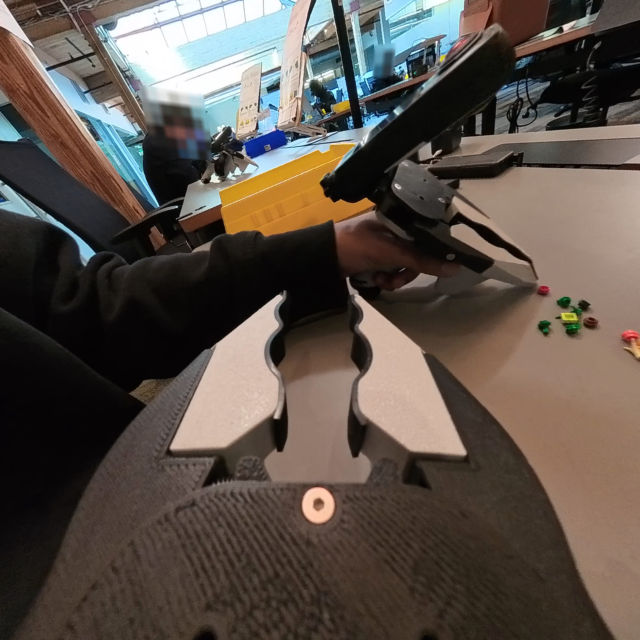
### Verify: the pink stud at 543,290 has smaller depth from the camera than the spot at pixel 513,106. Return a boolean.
True

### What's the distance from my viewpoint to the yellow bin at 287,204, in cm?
45.6 centimeters

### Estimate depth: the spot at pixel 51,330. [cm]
23.4 centimeters

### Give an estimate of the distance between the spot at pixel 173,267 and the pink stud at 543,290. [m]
0.329 meters

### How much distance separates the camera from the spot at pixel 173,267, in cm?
25.8 centimeters

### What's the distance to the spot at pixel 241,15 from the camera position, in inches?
188.4 inches

